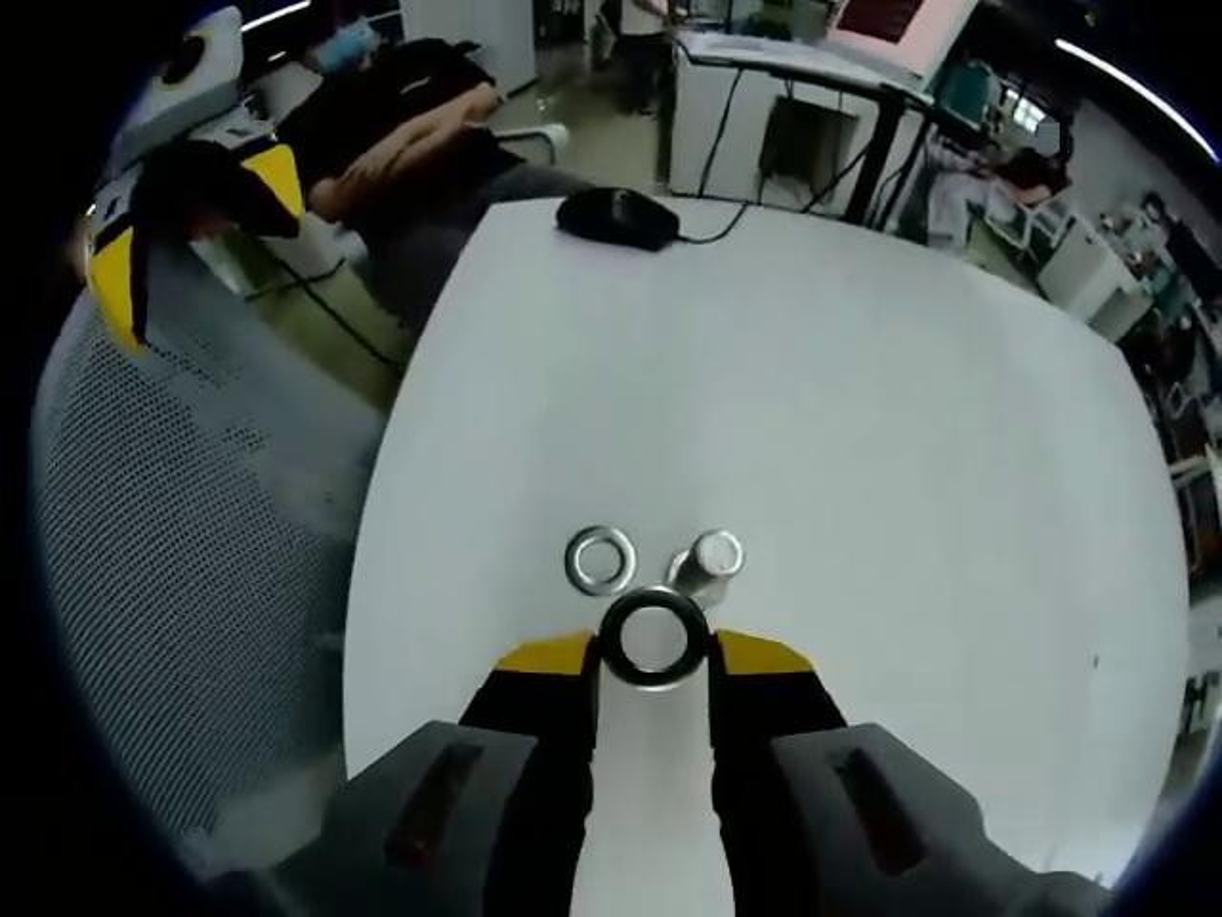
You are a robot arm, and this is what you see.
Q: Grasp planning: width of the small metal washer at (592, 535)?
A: Something like 3.6 cm.
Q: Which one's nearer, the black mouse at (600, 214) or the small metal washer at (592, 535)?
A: The small metal washer is in front.
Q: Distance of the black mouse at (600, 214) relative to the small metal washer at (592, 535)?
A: I get 26.2 cm.
